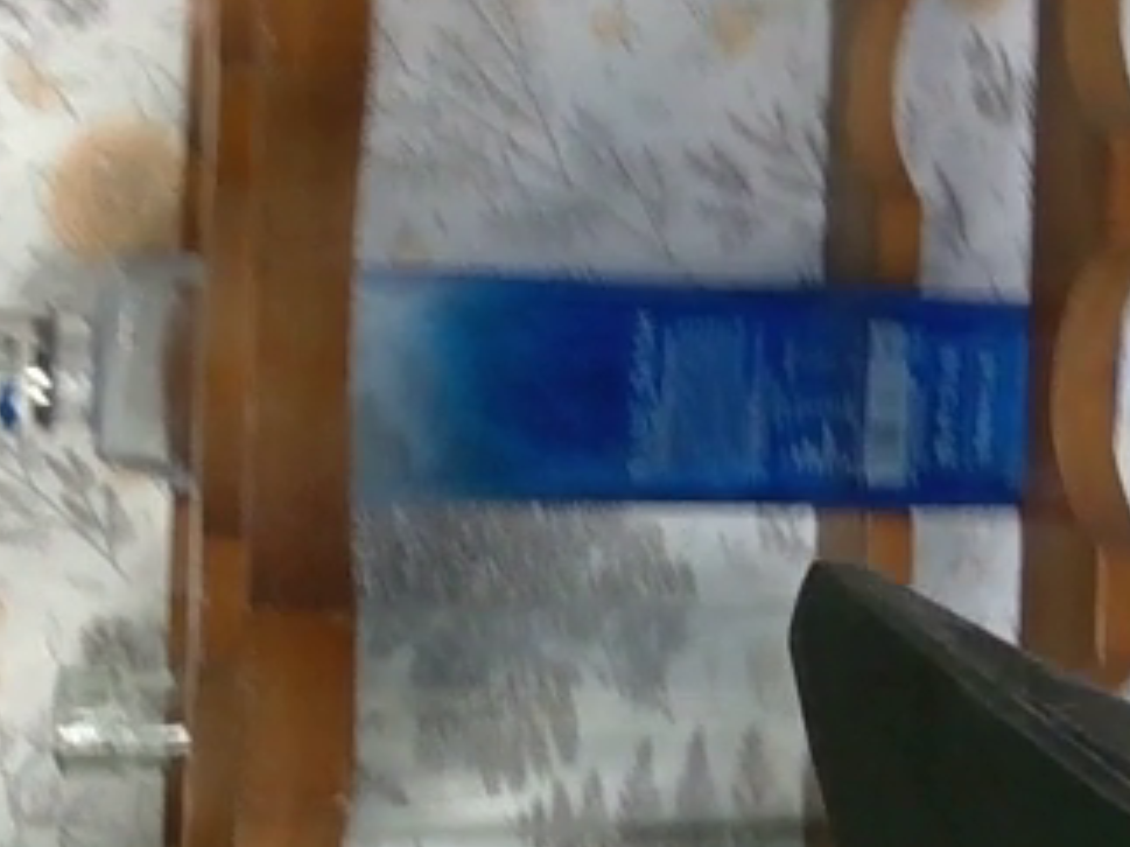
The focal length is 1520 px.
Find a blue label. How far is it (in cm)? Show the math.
Position in the image: (544, 386)
Endpoints: (690, 501), (691, 284)
Size in pixels = sqrt((691 - 690)^2 + (501 - 284)^2) = 217 px
Physical size ≈ 5.6 cm
Distance from the camera = focal length * physical size / size in pixels = 1520 * 5.6 / 217 = 39.2 cm
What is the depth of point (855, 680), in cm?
13.2
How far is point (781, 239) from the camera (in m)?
0.494
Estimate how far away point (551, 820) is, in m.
0.480
